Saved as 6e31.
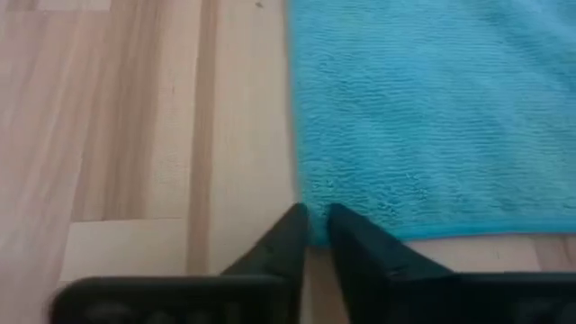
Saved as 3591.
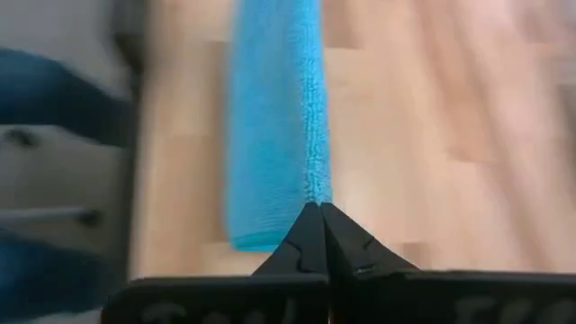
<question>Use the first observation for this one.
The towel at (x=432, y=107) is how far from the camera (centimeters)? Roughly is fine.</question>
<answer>The towel at (x=432, y=107) lies at roughly 13 centimetres from the camera.</answer>
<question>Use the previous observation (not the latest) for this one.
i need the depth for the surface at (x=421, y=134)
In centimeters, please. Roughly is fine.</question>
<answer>The z-distance from the camera to the surface at (x=421, y=134) is 12 centimetres.</answer>
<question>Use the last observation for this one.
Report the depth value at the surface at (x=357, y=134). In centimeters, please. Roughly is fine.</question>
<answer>Seen from the camera, the surface at (x=357, y=134) lies at a depth of 31 centimetres.</answer>
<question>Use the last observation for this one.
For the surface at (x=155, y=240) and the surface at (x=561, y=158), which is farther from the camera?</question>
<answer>For the surface at (x=155, y=240) versus the surface at (x=561, y=158), the deeper object is the surface at (x=561, y=158).</answer>
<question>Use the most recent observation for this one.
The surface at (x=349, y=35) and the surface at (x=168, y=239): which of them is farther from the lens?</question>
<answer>Seen from the camera, of the surface at (x=349, y=35) and the surface at (x=168, y=239) the further one is the surface at (x=349, y=35).</answer>
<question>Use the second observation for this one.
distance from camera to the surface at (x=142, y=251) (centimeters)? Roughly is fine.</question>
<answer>Looking through the camera, the surface at (x=142, y=251) is about 24 centimetres away.</answer>
